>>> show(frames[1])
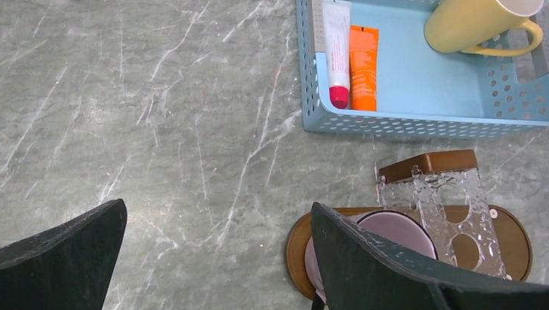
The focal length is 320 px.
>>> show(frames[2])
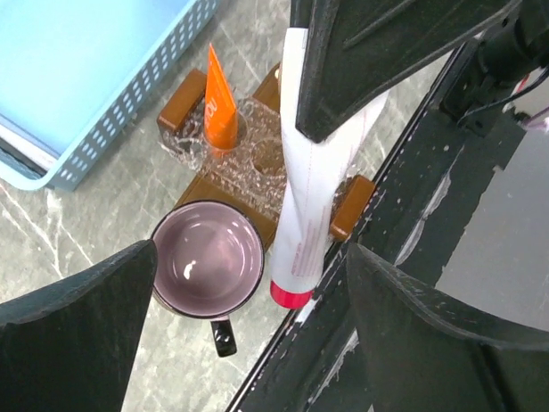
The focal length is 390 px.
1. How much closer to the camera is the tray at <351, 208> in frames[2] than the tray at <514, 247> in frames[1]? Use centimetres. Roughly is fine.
5 centimeters.
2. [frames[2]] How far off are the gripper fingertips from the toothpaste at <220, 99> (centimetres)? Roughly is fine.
About 15 centimeters.
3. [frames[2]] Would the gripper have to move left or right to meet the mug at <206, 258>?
Left.
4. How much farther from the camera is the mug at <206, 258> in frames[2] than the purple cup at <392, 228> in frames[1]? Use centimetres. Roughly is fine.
9 centimeters.
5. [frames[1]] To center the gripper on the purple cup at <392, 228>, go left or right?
Right.
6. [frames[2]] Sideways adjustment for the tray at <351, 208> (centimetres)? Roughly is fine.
Right: 8 centimeters.
